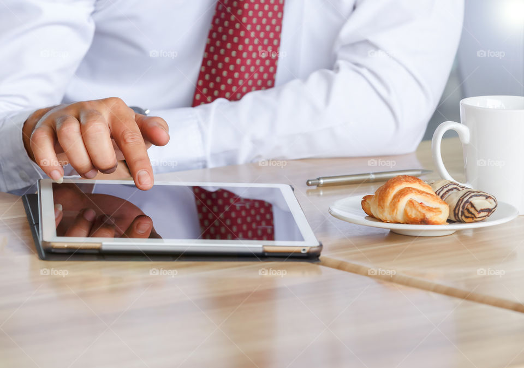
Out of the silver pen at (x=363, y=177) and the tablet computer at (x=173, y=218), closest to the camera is the tablet computer.
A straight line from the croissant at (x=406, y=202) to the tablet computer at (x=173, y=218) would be 7.9 inches long.
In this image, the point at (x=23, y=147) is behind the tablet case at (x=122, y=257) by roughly 16.0 inches.
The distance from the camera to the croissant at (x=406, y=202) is 27.6 inches.
